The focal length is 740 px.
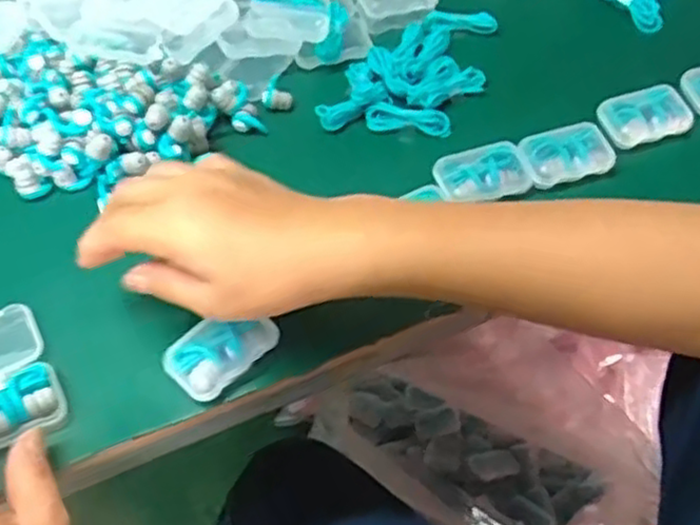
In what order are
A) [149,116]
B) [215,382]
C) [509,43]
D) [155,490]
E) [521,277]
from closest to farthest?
[521,277]
[215,382]
[149,116]
[509,43]
[155,490]

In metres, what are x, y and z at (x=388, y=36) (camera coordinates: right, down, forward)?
(0.029, -0.169, 0.553)

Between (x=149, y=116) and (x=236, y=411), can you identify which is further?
(x=149, y=116)

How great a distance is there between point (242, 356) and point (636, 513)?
47.9 centimetres

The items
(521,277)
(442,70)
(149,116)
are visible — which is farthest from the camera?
(442,70)

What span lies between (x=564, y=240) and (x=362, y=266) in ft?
0.295

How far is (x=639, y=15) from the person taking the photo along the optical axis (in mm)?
556

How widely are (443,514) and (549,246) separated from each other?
15.35 inches

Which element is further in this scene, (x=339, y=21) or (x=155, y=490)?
(x=155, y=490)

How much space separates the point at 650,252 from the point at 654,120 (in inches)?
7.93

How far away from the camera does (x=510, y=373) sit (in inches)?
41.54

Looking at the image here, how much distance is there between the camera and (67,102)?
1.542ft

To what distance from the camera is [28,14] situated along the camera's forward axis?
1.673 ft

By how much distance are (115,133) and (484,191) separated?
22.6 cm

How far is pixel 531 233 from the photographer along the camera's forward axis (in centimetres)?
32.0

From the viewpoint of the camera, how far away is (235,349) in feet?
1.274

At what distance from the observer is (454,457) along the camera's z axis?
0.897 meters

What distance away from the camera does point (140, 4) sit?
499mm

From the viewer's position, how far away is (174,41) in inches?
19.94

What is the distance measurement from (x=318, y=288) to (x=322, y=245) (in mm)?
20

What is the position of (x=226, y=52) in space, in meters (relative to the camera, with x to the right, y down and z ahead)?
(-0.084, -0.142, 0.503)

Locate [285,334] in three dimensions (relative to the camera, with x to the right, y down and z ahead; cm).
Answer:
(-3.5, 3.9, 40.3)

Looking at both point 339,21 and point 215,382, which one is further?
point 339,21
